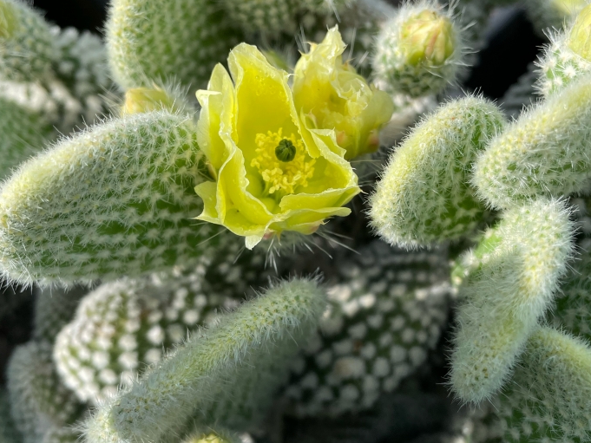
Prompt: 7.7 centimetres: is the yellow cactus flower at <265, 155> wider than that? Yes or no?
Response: no

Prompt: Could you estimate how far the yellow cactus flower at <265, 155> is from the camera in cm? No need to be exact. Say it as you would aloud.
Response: twenty-six centimetres

